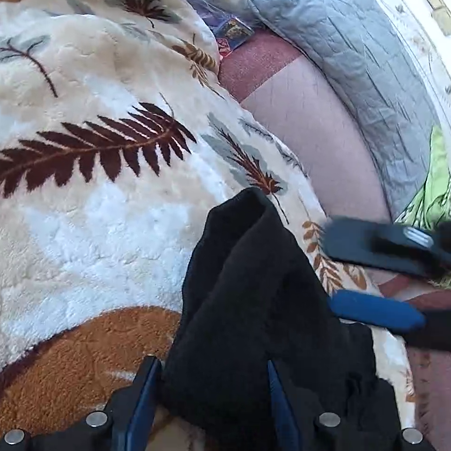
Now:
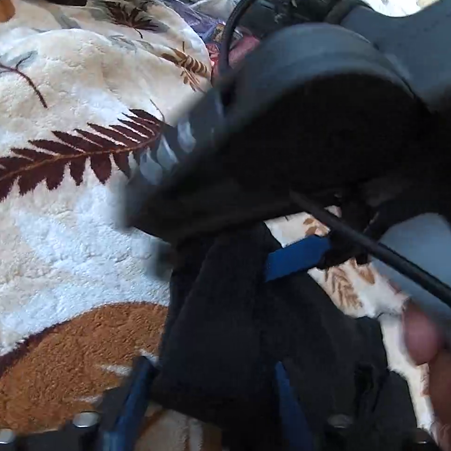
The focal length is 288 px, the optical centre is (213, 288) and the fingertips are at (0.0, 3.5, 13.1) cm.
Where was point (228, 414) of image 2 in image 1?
[229, 418]
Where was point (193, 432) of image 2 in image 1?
[196, 438]
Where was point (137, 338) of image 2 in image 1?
[145, 343]
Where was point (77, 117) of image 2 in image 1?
[87, 109]
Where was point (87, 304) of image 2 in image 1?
[96, 308]
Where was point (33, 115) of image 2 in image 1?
[43, 104]
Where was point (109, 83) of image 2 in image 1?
[120, 74]
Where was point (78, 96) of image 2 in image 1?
[90, 87]
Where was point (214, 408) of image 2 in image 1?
[216, 412]
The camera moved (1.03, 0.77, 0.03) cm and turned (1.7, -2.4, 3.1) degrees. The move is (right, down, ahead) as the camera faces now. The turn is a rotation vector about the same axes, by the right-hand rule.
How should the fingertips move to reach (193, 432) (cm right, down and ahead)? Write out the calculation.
Match in image 1: (196, 438)
Lens distortion: significant, but it mostly cancels in the depth
With the camera's turn undone = (196, 438) rotated by (-1.7, 2.4, -3.1) degrees = (216, 449)
Parallax in x = 216 - 193 = 23 px
Pixels from centre = 216 - 213 = 3 px
Depth = (focal length × move right - pixels from centre × move ahead) / parallax = (288 × 1.03 - 3 × 0.03) / 23 = (296.64 - 0.09) / 23 = 296.55 / 23 = 12.9 cm
Right of the camera ≈ -1.0 cm
Down from the camera ≈ 7.1 cm
From the fingertips = (right, down, depth) - fingertips = (-1.0, 7.1, 12.9) - (0.0, 3.5, 13.1) = (-1.0, 3.6, -0.2) cm
Between the fingers? no
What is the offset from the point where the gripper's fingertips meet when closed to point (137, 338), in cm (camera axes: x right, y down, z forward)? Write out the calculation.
Match in image 1: (145, 343)
Lens distortion: small
With the camera's turn undone = (145, 343) rotated by (-1.7, 2.4, -3.1) degrees = (161, 355)
Parallax in x = 161 - 137 = 24 px
Pixels from centre = 161 - 213 = -52 px
Depth = (focal length × move right - pixels from centre × move ahead) / parallax = (288 × 1.03 - (-52) × 0.03) / 24 = (296.64 - (-1.56)) / 24 = 298.2 / 24 = 12.4 cm
Right of the camera = (x - centre x) × depth / focal length = (137 - 213) × 12.4 / 288 = -3.3 cm
Down from the camera = (y - centre y) × depth / focal length = (338 - 288) × 12.4 / 288 = 2.2 cm
From the fingertips = (right, down, depth) - fingertips = (-3.3, 2.2, 12.4) - (0.0, 3.5, 13.1) = (-3.3, -1.3, -0.7) cm
Between the fingers? maybe
